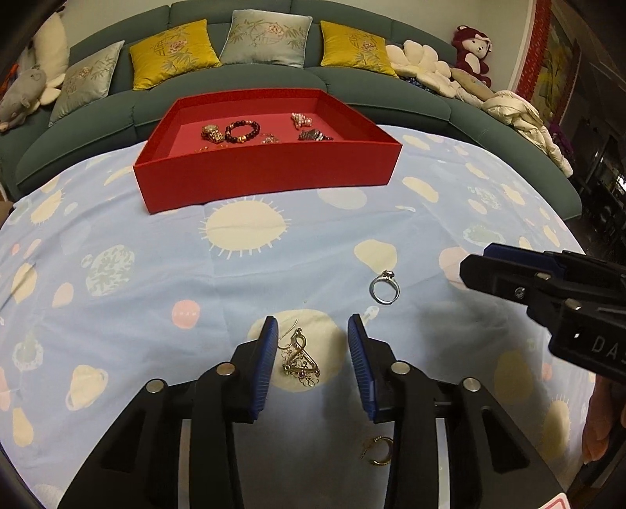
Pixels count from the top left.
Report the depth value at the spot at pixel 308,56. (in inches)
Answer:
35.6 in.
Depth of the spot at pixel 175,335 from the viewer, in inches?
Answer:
4.7 in.
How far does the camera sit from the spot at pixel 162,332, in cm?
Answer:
11.8 cm.
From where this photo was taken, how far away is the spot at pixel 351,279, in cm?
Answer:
15.9 cm.
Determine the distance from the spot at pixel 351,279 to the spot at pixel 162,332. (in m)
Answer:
0.124 m.
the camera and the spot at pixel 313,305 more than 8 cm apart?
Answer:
Yes.
